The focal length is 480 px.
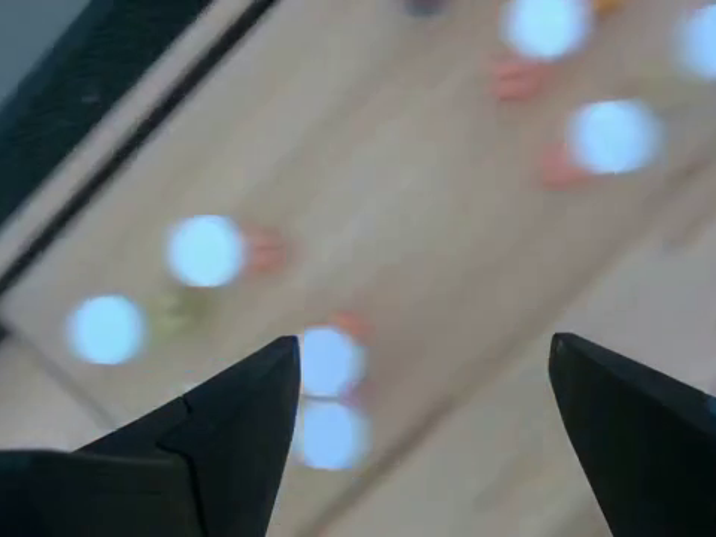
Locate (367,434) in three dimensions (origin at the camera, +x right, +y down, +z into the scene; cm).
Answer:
(0.5, 8.3, 24.1)

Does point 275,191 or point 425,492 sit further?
point 425,492

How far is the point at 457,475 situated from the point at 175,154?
237 mm

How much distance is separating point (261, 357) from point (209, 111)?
18.2cm

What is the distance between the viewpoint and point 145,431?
65 mm

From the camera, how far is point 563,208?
0.227 m

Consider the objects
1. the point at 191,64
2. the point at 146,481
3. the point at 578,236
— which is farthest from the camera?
the point at 191,64

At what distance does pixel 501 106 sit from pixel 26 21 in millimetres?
621

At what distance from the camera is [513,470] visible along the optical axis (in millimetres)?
280

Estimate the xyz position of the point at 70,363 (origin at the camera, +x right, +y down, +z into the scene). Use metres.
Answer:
(-0.149, 0.049, 0.255)

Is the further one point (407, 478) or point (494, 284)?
point (407, 478)

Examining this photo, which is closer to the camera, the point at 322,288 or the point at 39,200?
the point at 322,288

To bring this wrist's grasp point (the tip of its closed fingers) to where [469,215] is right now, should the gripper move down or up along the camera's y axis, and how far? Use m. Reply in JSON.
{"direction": "up", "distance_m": 0.046}

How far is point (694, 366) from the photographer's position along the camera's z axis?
267mm

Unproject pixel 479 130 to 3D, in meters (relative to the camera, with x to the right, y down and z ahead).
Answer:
(0.058, -0.066, 0.229)

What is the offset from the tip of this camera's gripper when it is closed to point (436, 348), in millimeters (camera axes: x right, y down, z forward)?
(23, 19, 128)

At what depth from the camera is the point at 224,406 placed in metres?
0.072

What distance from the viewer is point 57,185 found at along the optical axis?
0.280 m

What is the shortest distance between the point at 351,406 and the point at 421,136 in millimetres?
137

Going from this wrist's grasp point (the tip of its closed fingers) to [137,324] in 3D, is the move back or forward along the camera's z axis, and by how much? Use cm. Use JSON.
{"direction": "forward", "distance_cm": 7.8}

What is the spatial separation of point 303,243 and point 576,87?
0.492 feet

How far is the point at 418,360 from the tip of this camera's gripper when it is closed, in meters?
0.132

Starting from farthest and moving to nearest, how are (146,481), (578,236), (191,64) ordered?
1. (191,64)
2. (578,236)
3. (146,481)

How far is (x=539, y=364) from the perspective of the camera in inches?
10.88

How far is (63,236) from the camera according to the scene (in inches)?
9.87

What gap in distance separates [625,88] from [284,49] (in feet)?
0.537

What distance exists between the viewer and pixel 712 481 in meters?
0.058
